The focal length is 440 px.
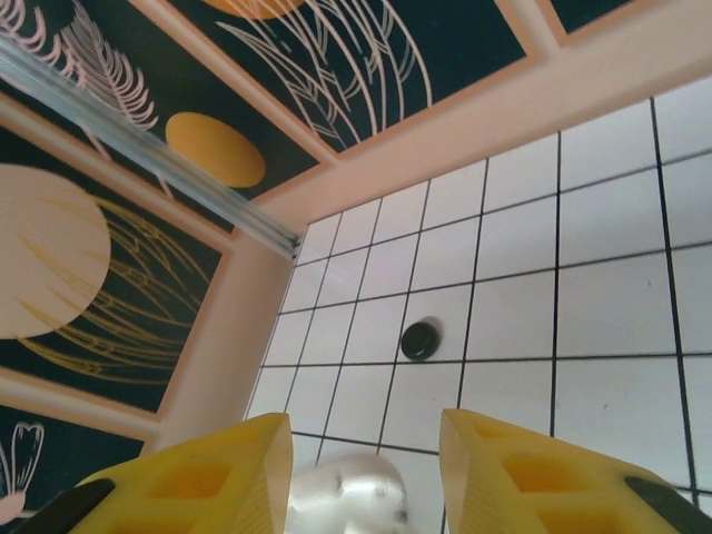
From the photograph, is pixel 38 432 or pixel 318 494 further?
pixel 38 432

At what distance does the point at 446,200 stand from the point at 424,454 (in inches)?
13.71

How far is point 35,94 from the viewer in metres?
0.662

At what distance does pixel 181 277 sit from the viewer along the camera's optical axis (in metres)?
0.783

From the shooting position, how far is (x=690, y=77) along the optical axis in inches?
18.32

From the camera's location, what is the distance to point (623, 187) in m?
0.454

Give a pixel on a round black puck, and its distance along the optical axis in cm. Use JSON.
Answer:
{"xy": [422, 339], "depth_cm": 52.5}

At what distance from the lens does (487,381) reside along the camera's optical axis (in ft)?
1.498

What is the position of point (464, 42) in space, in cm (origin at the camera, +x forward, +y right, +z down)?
(48.9, 12.2, -25.6)

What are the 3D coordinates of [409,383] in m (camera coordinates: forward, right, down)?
(0.526, 0.065, 0.134)

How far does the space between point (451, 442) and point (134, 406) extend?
2.400ft

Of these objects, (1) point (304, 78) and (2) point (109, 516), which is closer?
(2) point (109, 516)

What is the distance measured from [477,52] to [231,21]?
0.971ft

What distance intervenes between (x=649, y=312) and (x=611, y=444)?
0.391 ft

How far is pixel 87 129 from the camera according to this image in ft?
2.325

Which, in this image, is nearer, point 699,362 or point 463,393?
point 699,362

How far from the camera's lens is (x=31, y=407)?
1.961 ft

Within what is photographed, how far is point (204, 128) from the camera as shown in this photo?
2.332ft
